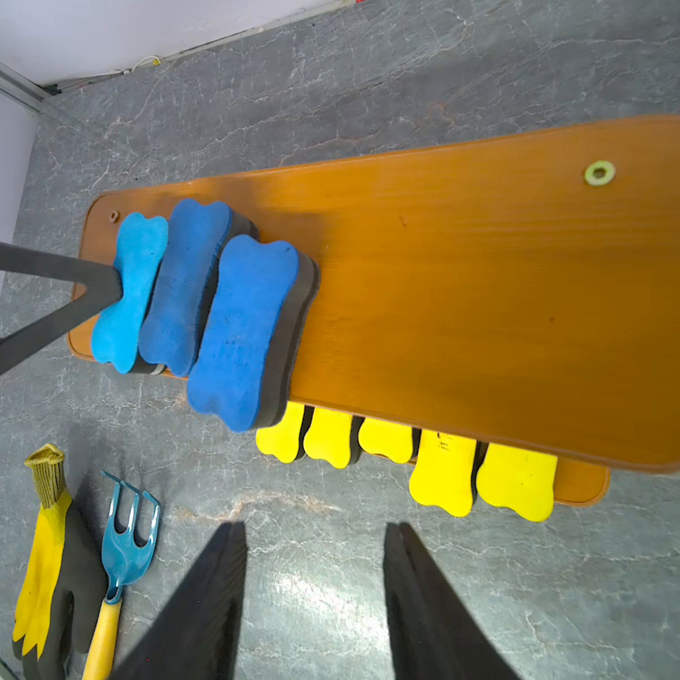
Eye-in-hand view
Give the along-axis distance from the fingertip plane to the yellow eraser seen at (517, 473).
Approx. 98 mm
Still short of the blue eraser seen at (143, 234) after the jaws advance 50 mm straight ahead?
Yes
lateral/vertical alignment correction for the blue eraser seen at (143, 234)
Left 80 mm, up 45 mm
In order to align with the yellow eraser seen at (517, 473), should the arm translate left or right?
Right
